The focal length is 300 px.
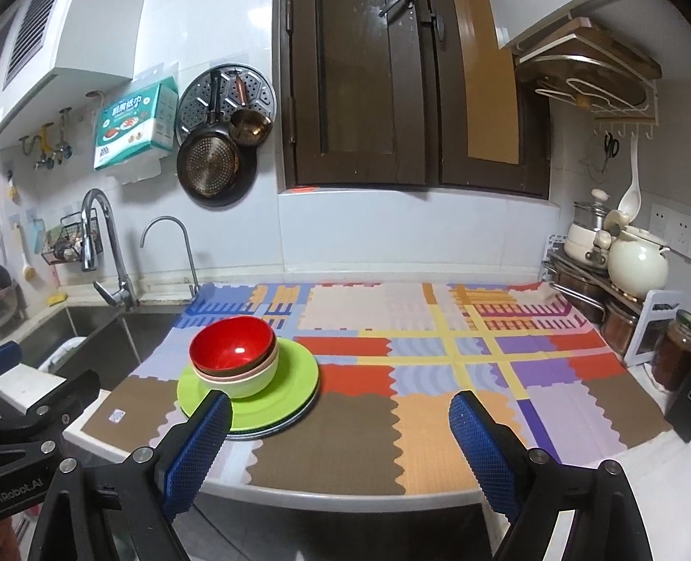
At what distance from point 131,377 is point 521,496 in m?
0.59

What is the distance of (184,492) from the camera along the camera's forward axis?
0.06 meters

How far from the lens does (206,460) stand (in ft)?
0.26

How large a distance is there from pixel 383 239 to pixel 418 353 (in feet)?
1.09

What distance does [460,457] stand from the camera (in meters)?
0.29

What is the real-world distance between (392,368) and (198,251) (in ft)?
2.03

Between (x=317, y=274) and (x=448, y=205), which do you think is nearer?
(x=448, y=205)

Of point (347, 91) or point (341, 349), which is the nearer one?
point (341, 349)

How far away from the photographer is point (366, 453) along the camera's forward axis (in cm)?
30.8

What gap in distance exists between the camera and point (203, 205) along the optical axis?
0.72 meters

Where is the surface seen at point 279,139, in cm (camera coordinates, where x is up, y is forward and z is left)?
(36.1, 69.0, 16.3)

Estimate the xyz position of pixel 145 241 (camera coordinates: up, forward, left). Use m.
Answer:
(0.131, 0.761, 0.605)

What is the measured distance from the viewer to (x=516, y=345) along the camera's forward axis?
0.50m

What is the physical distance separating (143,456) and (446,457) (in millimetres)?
333

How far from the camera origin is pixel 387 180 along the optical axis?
0.67 metres

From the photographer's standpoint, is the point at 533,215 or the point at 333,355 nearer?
the point at 333,355

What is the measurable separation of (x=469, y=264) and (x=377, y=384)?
47.3 centimetres

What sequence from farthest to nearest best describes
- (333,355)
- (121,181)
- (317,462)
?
(121,181) → (333,355) → (317,462)

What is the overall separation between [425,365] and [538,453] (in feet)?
1.36

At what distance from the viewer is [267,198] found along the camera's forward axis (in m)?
0.71

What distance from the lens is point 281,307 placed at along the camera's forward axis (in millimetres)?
678

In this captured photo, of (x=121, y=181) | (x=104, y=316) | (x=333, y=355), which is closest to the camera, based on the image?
(x=333, y=355)

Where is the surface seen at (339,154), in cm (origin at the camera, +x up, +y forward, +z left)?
(31.2, 69.1, 1.3)
